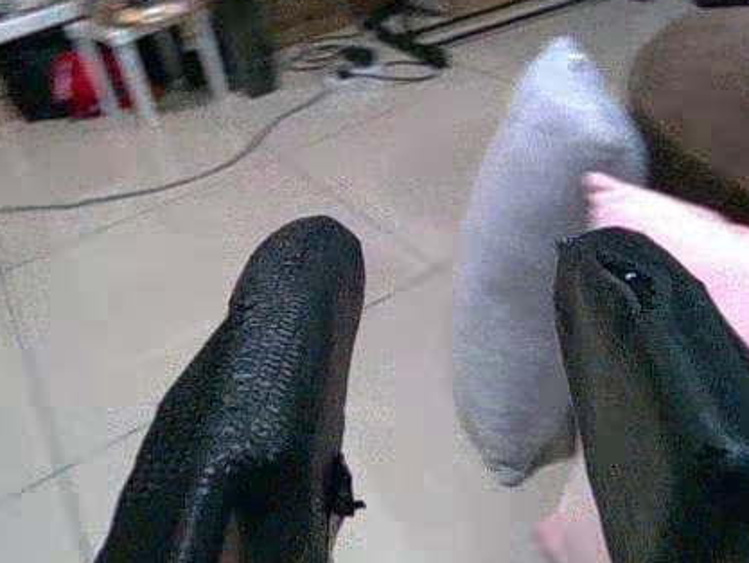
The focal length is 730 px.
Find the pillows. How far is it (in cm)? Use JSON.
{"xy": [528, 243], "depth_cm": 65.8}
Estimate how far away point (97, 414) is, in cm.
95.7
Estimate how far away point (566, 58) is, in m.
0.725
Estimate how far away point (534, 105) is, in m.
0.671
